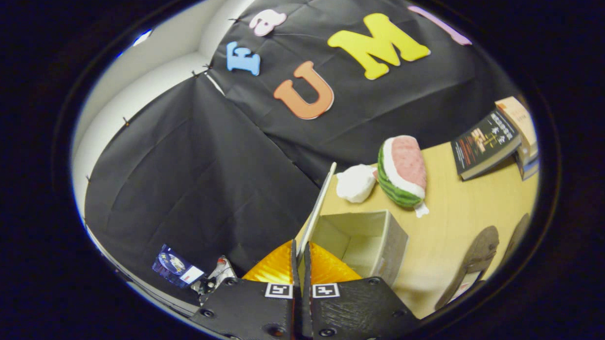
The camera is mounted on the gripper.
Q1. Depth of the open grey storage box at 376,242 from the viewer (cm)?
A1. 36.5 centimetres

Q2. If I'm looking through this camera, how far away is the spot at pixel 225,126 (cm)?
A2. 94.3 centimetres

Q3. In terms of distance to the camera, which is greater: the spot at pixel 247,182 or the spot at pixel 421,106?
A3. the spot at pixel 247,182

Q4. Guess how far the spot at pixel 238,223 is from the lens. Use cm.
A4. 94.9 centimetres

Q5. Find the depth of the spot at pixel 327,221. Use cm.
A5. 39.9 centimetres

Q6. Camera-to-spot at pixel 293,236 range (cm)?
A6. 103.6 centimetres

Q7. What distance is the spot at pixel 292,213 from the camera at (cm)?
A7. 104.3 centimetres

